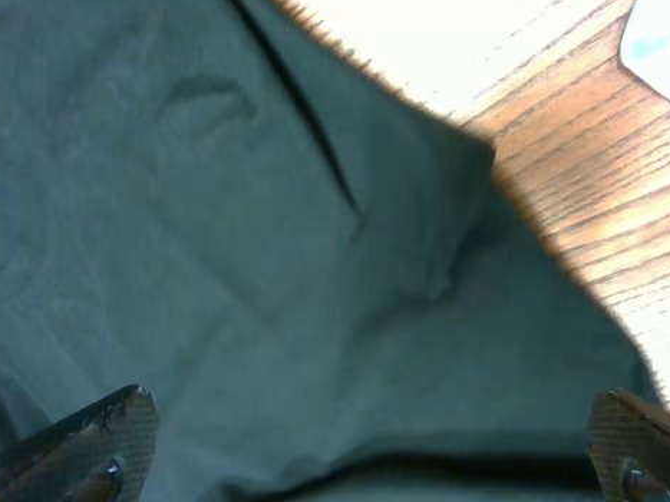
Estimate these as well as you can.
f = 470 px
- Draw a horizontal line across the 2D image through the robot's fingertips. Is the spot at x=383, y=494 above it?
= no
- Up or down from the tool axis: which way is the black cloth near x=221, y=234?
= down
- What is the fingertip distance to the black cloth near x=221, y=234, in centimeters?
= 18
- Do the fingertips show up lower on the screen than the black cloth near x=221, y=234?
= yes
